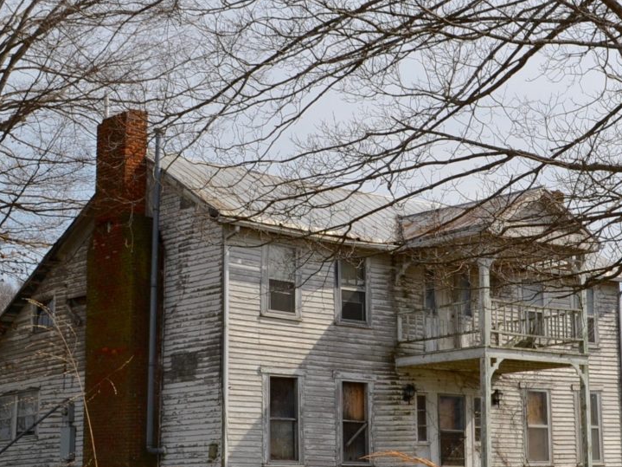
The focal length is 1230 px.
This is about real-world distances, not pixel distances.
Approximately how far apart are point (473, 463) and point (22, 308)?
32.4 ft

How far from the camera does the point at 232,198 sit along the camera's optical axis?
72.5 ft

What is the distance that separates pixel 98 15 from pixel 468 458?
10804 mm

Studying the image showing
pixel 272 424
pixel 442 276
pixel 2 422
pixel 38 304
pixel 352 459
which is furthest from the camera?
pixel 2 422

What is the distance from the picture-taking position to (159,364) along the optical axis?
22054 millimetres

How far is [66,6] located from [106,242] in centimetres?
425

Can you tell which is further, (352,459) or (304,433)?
(304,433)

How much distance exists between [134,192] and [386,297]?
5122 mm

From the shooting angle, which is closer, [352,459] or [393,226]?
[352,459]

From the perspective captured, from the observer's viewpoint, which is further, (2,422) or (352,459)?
(2,422)

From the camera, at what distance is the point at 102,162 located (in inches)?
843

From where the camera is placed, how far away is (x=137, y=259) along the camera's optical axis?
22.3m

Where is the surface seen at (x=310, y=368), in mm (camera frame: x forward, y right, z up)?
(22168, -9, -2423)

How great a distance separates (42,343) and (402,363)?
7224 millimetres

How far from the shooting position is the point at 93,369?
22.7 m

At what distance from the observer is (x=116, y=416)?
72.2 feet

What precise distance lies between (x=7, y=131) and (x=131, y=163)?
2.45 metres

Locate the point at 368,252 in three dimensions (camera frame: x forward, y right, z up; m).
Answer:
(10.47, 0.49, -0.16)

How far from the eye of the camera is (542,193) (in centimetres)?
881

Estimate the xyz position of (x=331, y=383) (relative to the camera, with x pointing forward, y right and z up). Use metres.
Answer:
(22.42, 0.38, -2.72)

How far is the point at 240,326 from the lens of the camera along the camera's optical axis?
21288 mm

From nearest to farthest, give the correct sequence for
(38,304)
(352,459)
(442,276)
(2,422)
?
1. (38,304)
2. (442,276)
3. (352,459)
4. (2,422)

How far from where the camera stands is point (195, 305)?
21.6 m
